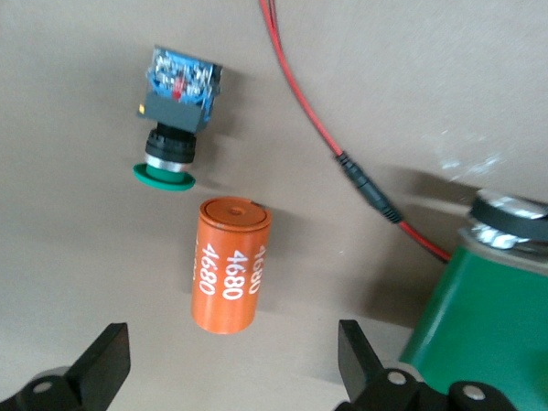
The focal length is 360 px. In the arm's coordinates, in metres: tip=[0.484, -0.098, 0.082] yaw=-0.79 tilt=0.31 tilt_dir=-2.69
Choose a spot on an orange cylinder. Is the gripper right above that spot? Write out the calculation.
Orange cylinder: pixel (231, 267)
Going straight down, the gripper lands at: (250, 263)
Gap right in the image ≈ -0.011 m
Gap up in the image ≈ -0.001 m
Image right, in the arm's axes = (cos(yaw), sin(yaw)) = (cos(-0.79), sin(-0.79)) = (0.704, -0.710)
Image up, in the arm's axes = (-sin(yaw), cos(yaw)) = (0.710, 0.704)
Move = gap right × image right + gap up × image up = -0.011 × (0.704, -0.710) + (-0.001) × (0.710, 0.704) = (-0.008, 0.007) m
New position = tip + move = (0.484, -0.098) + (-0.008, 0.007) = (0.476, -0.091) m
Length of the move = √((-0.008)² + 0.007²) = 0.011 m
Lined up (within 0.02 m)? 0.011 < 0.02, so yes
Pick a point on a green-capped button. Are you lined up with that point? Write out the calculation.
Green-capped button: pixel (176, 119)
Going straight down, the gripper lands at: (250, 263)
Gap right in the image ≈ -0.041 m
Gap up in the image ≈ 0.085 m
Image right, in the arm's axes = (cos(yaw), sin(yaw)) = (cos(-0.79), sin(-0.79)) = (0.704, -0.710)
Image up, in the arm's axes = (-sin(yaw), cos(yaw)) = (0.710, 0.704)
Move = gap right × image right + gap up × image up = -0.041 × (0.704, -0.710) + 0.085 × (0.710, 0.704) = (0.031, 0.089) m
New position = tip + move = (0.484, -0.098) + (0.031, 0.089) = (0.515, -0.009) m
Length of the move = √(0.031² + 0.089²) = 0.094 m
Lined up (within 0.02 m)? 0.094 ≥ 0.02, so no
